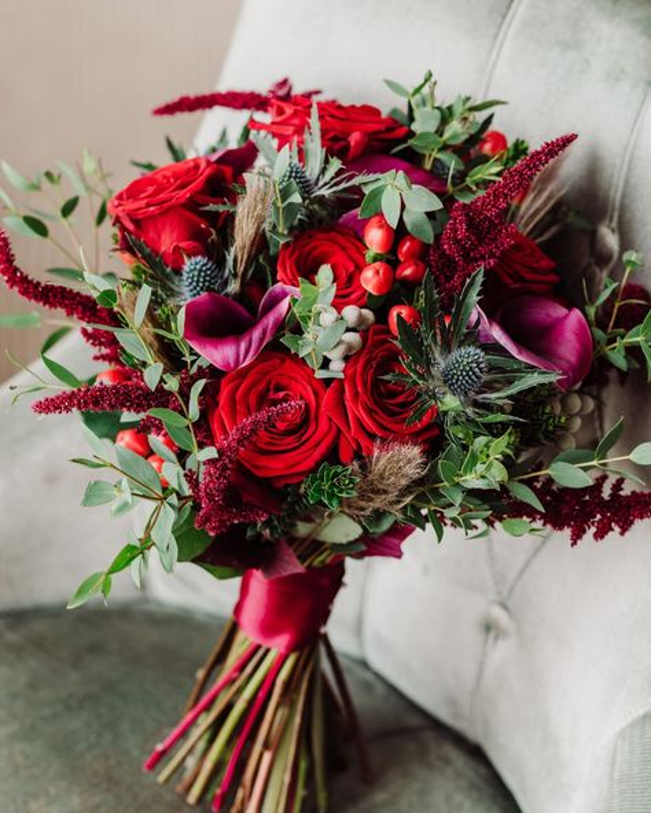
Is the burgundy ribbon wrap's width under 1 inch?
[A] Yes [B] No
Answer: B
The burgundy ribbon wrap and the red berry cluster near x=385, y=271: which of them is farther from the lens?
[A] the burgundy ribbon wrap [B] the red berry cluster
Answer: A
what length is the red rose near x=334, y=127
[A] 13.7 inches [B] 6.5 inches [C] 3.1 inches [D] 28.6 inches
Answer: C
